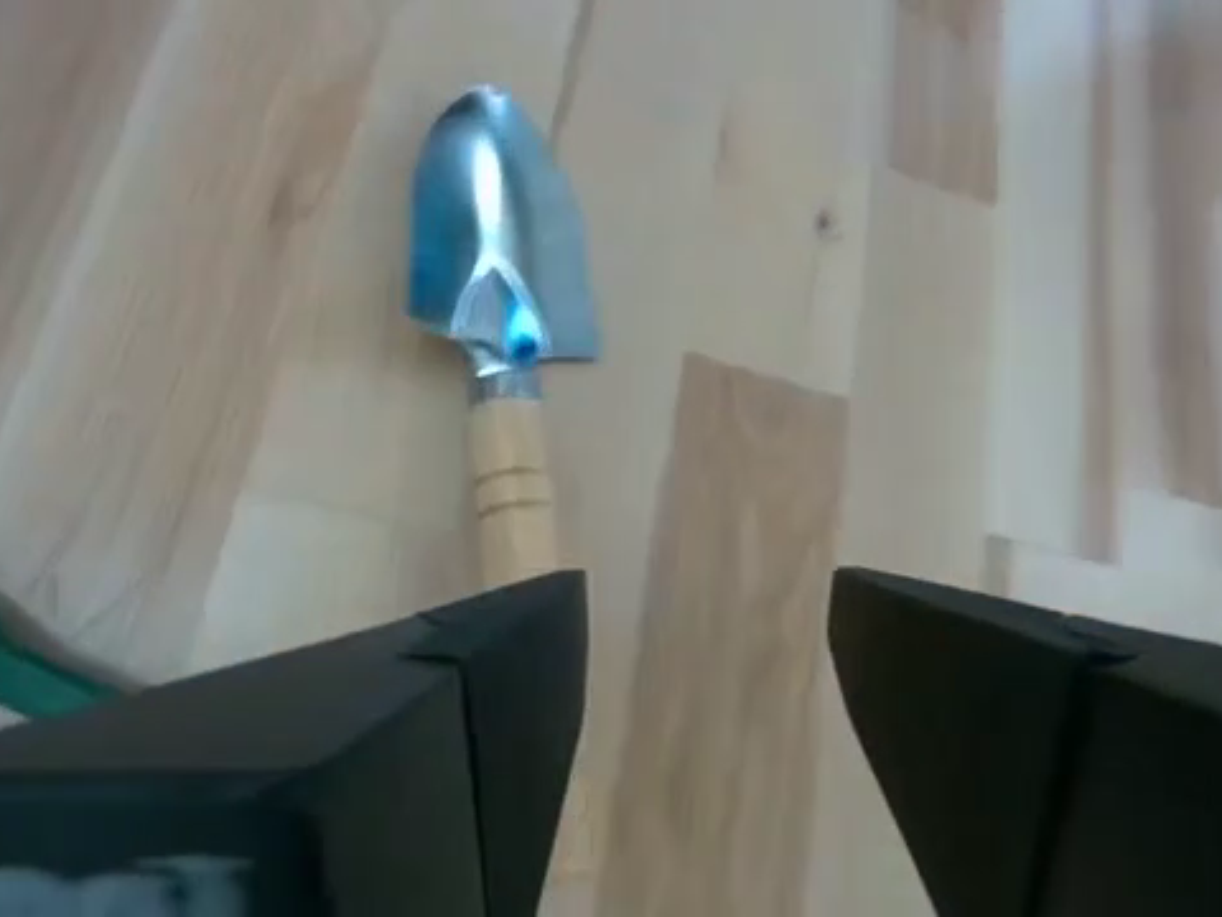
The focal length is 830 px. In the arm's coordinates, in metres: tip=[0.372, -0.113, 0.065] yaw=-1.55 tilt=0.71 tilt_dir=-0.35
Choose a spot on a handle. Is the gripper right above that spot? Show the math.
Handle: at (507, 419)
Where the gripper would land: (586, 655)
Gap right in the image: about -0.020 m
Gap up in the image: about 0.046 m
Image right, in the arm's axes = (cos(yaw), sin(yaw)) = (cos(-1.55), sin(-1.55)) = (0.021, -1.000)
Image up, in the arm's axes = (-sin(yaw), cos(yaw)) = (1.000, 0.021)
Move = gap right * image right + gap up * image up = -0.020 * (0.021, -1.000) + 0.046 * (1.000, 0.021) = (0.046, 0.021) m
New position = tip + move = (0.372, -0.113) + (0.046, 0.021) = (0.418, -0.092) m
Distance to move = sqrt(0.046^2 + 0.021^2) = 0.051 m
Lined up (within 0.02 m)? 0.051 >= 0.02, so no
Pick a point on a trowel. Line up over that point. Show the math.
Trowel: at (500, 296)
Where the gripper would land: (586, 655)
Gap right in the image: about -0.023 m
Gap up in the image: about 0.075 m
Image right, in the arm's axes = (cos(yaw), sin(yaw)) = (cos(-1.55), sin(-1.55)) = (0.021, -1.000)
Image up, in the arm's axes = (-sin(yaw), cos(yaw)) = (1.000, 0.021)
Move = gap right * image right + gap up * image up = -0.023 * (0.021, -1.000) + 0.075 * (1.000, 0.021) = (0.075, 0.025) m
New position = tip + move = (0.372, -0.113) + (0.075, 0.025) = (0.447, -0.088) m
Distance to move = sqrt(0.075^2 + 0.025^2) = 0.079 m
Lined up to begin with (within 0.02 m)? 0.079 >= 0.02, so no
